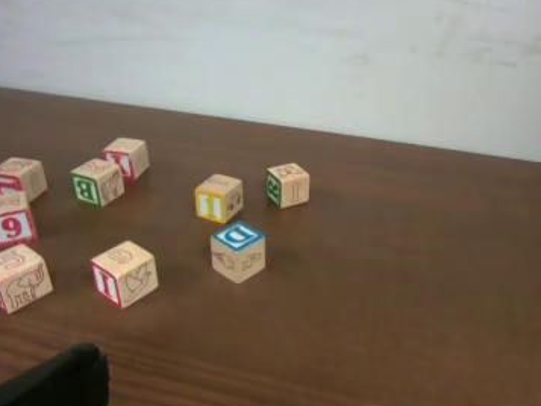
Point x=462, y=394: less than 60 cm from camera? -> yes
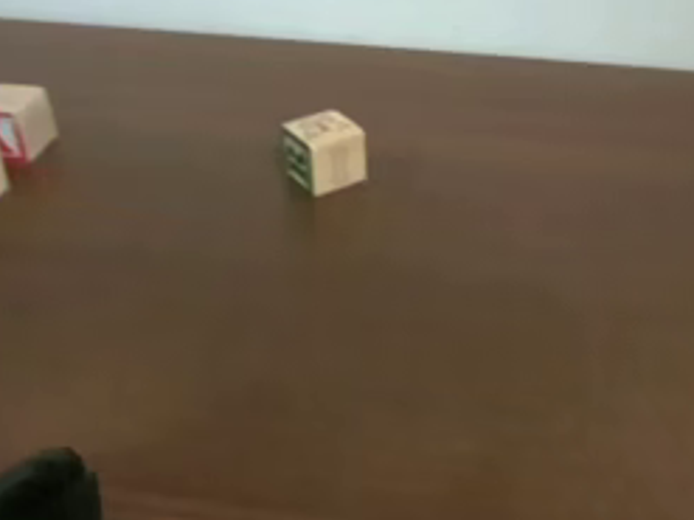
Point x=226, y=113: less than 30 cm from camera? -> no
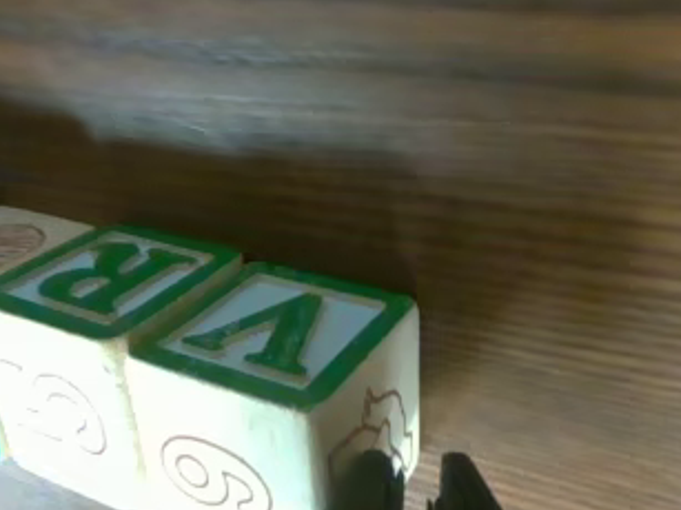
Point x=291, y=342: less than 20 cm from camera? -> yes
